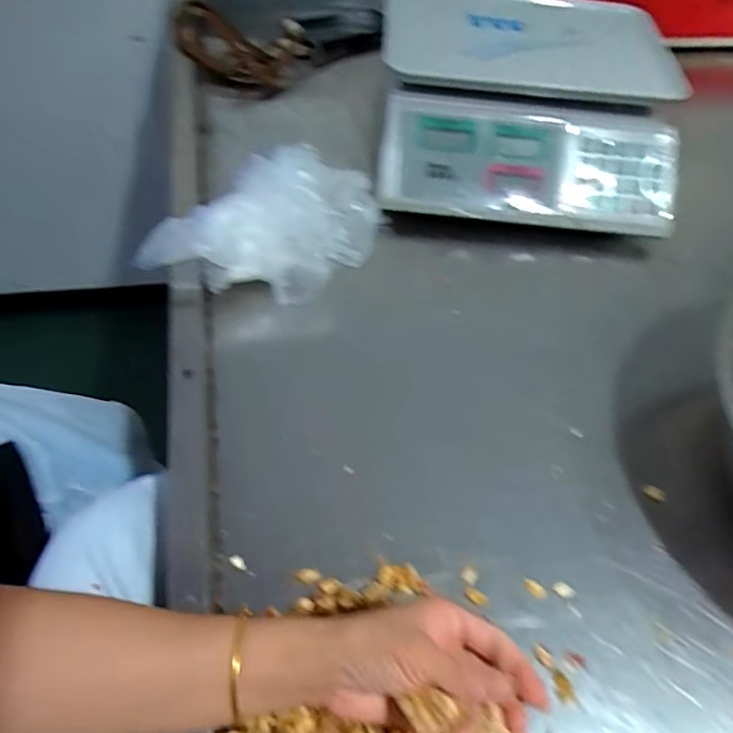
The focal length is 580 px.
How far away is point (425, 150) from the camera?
519mm

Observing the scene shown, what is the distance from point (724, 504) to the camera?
49.5cm

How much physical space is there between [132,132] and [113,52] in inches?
4.44

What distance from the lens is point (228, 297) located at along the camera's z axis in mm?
483

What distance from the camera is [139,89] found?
0.679 meters

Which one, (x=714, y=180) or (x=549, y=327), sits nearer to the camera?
(x=549, y=327)

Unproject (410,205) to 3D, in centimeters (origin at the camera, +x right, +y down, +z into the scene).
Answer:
(4.1, -14.9, 54.2)

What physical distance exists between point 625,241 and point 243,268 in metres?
0.380

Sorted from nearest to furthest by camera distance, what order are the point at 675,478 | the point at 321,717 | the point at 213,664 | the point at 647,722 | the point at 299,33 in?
the point at 213,664, the point at 321,717, the point at 647,722, the point at 675,478, the point at 299,33

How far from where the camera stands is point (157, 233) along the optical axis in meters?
0.426

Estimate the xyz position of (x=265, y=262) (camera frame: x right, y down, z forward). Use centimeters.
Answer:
(-8.2, -8.4, 47.3)

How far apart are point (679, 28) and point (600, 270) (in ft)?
1.096

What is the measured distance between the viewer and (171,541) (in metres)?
0.392

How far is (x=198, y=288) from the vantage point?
46.4 centimetres

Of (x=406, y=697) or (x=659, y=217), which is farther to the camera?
(x=659, y=217)

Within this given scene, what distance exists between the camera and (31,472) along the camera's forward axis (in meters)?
0.456

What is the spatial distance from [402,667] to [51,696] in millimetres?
162

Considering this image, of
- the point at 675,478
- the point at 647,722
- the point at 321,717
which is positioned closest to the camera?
the point at 321,717

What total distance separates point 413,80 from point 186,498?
394 millimetres

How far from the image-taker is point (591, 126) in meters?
0.538

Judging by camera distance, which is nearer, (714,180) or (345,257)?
(345,257)

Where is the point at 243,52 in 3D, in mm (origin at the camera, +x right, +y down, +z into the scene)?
(-121, -310, 577)

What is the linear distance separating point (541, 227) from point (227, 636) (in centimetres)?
45.4
